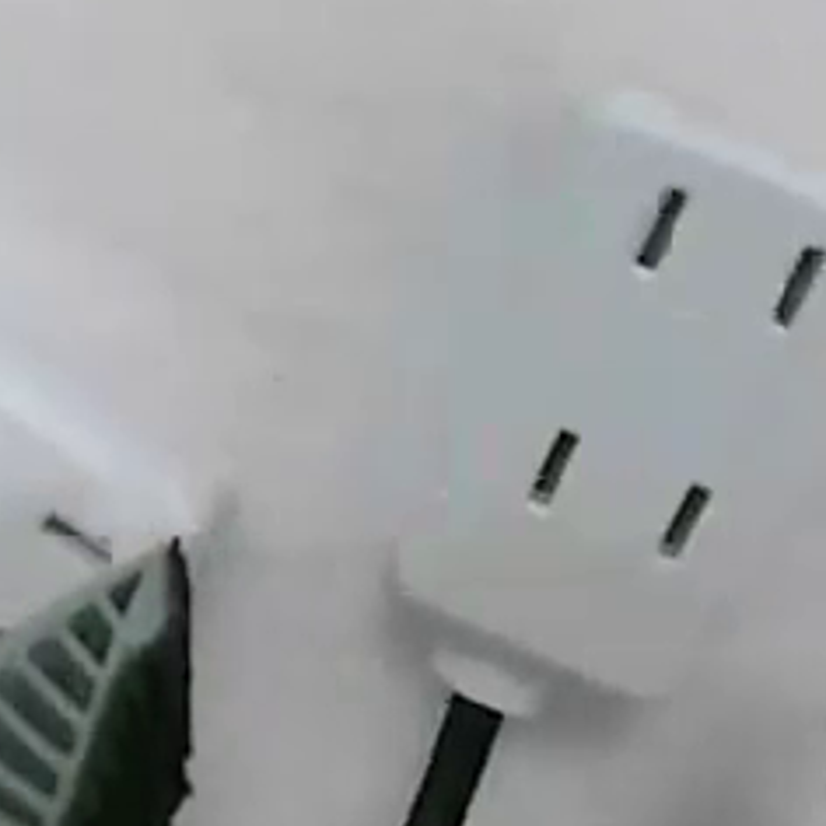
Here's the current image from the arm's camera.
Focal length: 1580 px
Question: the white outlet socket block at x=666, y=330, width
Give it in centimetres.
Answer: approximately 3.7 cm

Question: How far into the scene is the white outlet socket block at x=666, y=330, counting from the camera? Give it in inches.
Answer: approximately 5.2 in

